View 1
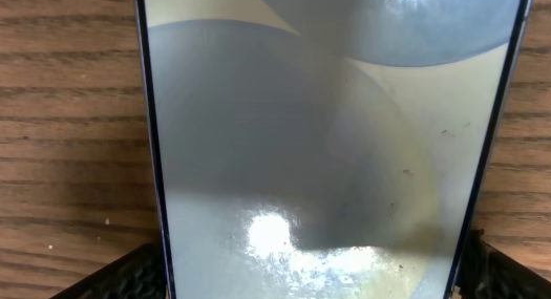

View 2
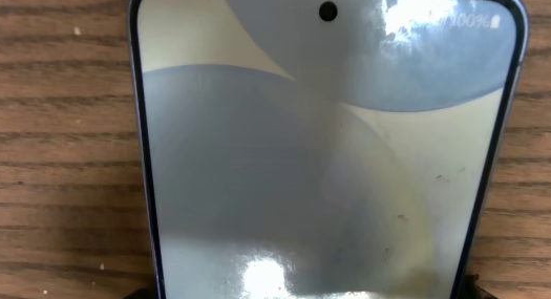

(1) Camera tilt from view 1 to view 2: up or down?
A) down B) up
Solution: B)
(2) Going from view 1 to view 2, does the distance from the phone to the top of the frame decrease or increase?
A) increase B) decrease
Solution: A)
